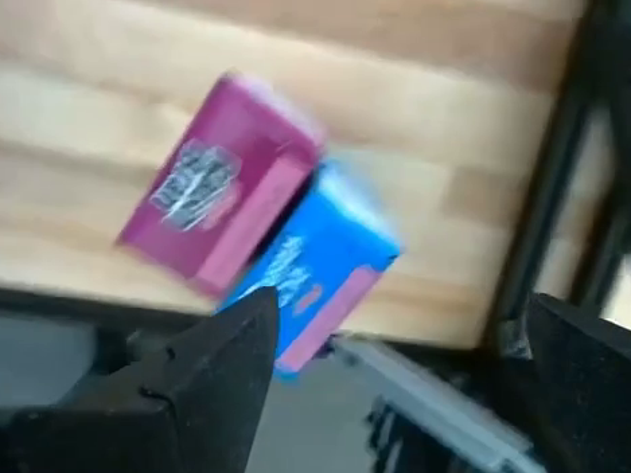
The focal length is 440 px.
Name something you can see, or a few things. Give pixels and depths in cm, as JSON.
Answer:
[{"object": "blue box", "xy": [316, 286], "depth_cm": 16.3}, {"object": "pink box", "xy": [217, 184], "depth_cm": 15.5}]

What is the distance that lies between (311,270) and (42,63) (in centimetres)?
21.0

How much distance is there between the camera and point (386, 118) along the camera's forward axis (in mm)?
265

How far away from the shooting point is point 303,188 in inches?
6.55

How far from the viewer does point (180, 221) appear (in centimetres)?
15.9

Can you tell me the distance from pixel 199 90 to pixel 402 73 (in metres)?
0.120

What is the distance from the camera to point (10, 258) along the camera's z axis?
299 millimetres

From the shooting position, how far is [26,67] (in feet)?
0.859

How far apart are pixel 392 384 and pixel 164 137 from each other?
8.05 inches

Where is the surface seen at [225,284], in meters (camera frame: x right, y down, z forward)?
(-0.033, 0.018, 0.166)

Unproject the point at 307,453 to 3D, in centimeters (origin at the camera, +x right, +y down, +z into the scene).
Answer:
(-0.6, 17.7, 35.6)

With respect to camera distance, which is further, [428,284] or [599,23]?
[428,284]

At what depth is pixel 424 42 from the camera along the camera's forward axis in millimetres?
251

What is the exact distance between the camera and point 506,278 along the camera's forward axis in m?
0.287

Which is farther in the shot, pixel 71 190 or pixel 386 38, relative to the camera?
pixel 71 190

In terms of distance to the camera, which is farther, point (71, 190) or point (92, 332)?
point (92, 332)

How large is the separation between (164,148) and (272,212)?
14.6 centimetres

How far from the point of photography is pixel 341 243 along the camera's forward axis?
0.160m
